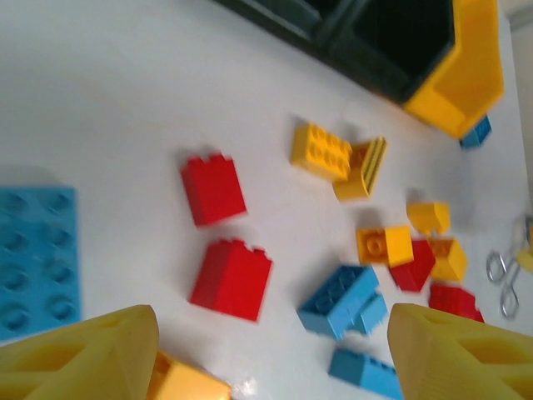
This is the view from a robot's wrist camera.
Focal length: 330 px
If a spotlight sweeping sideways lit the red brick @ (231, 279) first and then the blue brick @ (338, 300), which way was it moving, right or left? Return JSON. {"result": "right"}
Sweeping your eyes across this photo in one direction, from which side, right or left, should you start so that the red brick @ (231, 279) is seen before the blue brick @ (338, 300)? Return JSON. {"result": "left"}
